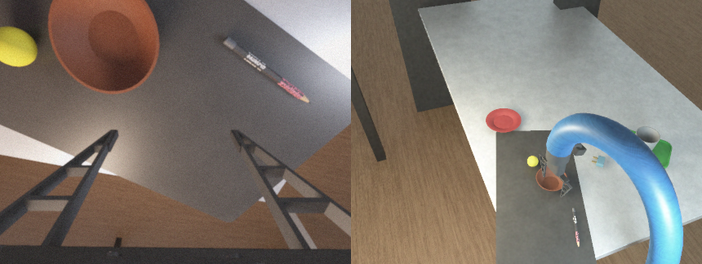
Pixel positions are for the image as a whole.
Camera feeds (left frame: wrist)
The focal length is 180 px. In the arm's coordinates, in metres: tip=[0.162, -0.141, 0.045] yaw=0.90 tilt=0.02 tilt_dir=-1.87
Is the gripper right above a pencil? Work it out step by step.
Pencil: at (264, 68)
Going straight down, the gripper lands at: (175, 88)
Offset right in the picture: about 0.101 m
Offset up in the picture: about 0.027 m
Picture right, in the arm's axes = (cos(yaw), sin(yaw)) = (cos(0.90), sin(0.90)) = (0.622, 0.783)
Picture up, in the arm's axes = (-sin(yaw), cos(yaw)) = (-0.783, 0.622)
Move = offset right * picture right + offset up * picture up = 0.101 * (0.622, 0.783) + 0.027 * (-0.783, 0.622) = (0.042, 0.096) m
Goal = tip + move = (0.162, -0.141) + (0.042, 0.096) = (0.204, -0.045) m
Length of the move = sqrt(0.042^2 + 0.096^2) = 0.105 m
Lined up (within 0.02 m)? 0.105 >= 0.02, so no
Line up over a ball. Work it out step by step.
Ball: at (12, 46)
Going straight down, the gripper lands at: (175, 88)
Offset right in the picture: about -0.162 m
Offset up in the picture: about 0.055 m
Picture right, in the arm's axes = (cos(yaw), sin(yaw)) = (cos(0.90), sin(0.90)) = (0.622, 0.783)
Picture up, in the arm's axes = (-sin(yaw), cos(yaw)) = (-0.783, 0.622)
Move = offset right * picture right + offset up * picture up = -0.162 * (0.622, 0.783) + 0.055 * (-0.783, 0.622) = (-0.144, -0.093) m
Goal = tip + move = (0.162, -0.141) + (-0.144, -0.093) = (0.018, -0.234) m
Length of the move = sqrt((-0.144)^2 + (-0.093)^2) = 0.171 m
Lined up before moving (within 0.02 m)? 0.171 >= 0.02, so no
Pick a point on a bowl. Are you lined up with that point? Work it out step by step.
Bowl: at (103, 33)
Going straight down, the gripper lands at: (175, 88)
Offset right in the picture: about -0.081 m
Offset up in the picture: about 0.065 m
Picture right, in the arm's axes = (cos(yaw), sin(yaw)) = (cos(0.90), sin(0.90)) = (0.622, 0.783)
Picture up, in the arm's axes = (-sin(yaw), cos(yaw)) = (-0.783, 0.622)
Move = offset right * picture right + offset up * picture up = -0.081 * (0.622, 0.783) + 0.065 * (-0.783, 0.622) = (-0.101, -0.023) m
Goal = tip + move = (0.162, -0.141) + (-0.101, -0.023) = (0.061, -0.164) m
Length of the move = sqrt((-0.101)^2 + (-0.023)^2) = 0.104 m
Lined up (within 0.02 m)? 0.104 >= 0.02, so no
